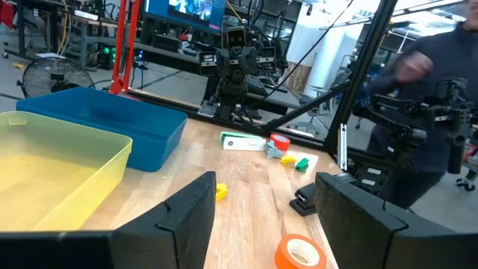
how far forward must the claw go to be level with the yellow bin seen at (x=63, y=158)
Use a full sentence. The axial distance from the jaws to the yellow bin seen at (x=63, y=158) is 25.6cm.
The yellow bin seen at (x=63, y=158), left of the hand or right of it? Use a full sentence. In the photo, the yellow bin seen at (x=63, y=158) is found to the left of the gripper.
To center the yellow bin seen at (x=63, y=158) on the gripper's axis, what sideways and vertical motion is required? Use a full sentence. To center the yellow bin seen at (x=63, y=158) on the tool axis, the gripper moves 29.8cm to the left and 10.9cm down.
